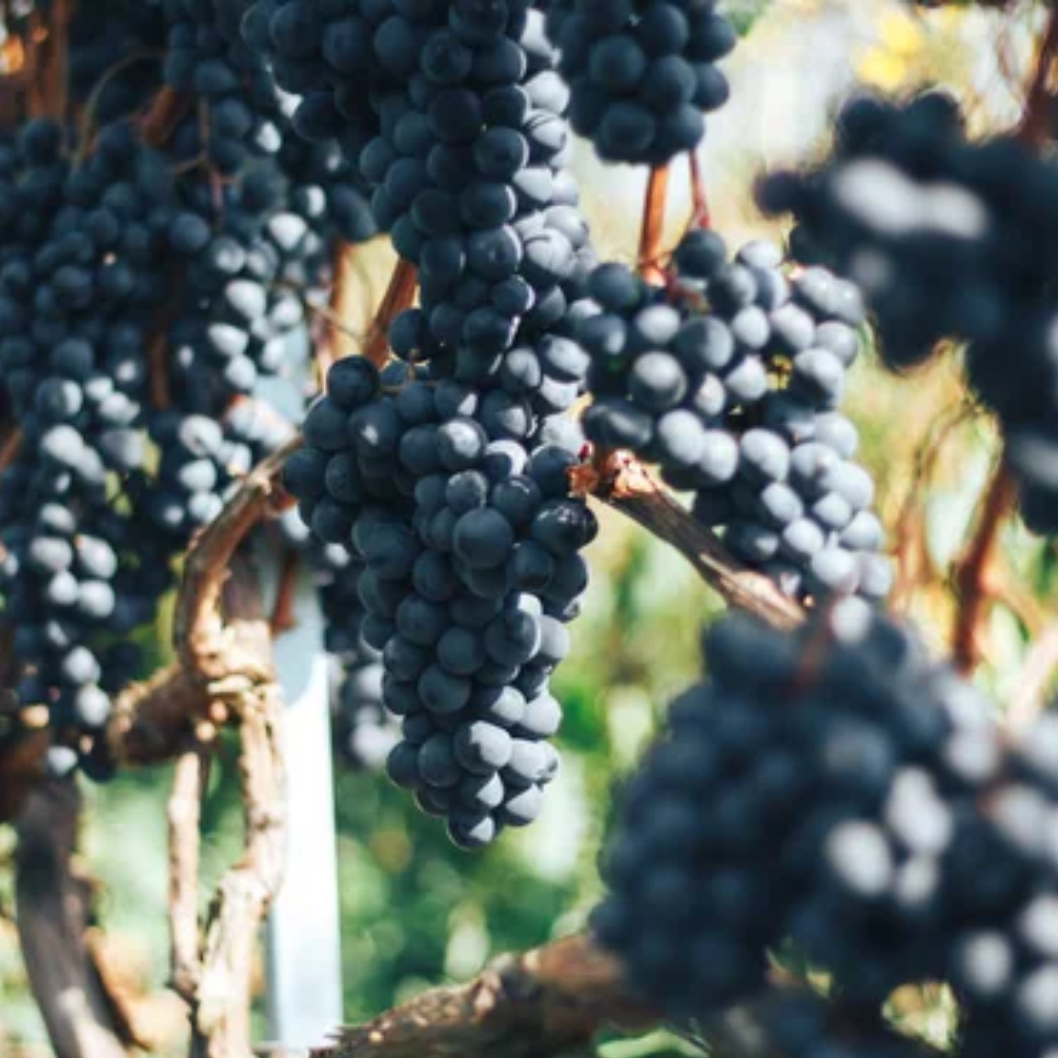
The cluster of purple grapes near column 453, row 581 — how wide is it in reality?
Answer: ~7.9 cm
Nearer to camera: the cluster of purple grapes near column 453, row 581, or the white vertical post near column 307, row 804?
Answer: the cluster of purple grapes
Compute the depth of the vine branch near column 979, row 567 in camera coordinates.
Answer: ~64.1 cm
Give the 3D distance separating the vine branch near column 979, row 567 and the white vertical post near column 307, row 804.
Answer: ~43.7 cm
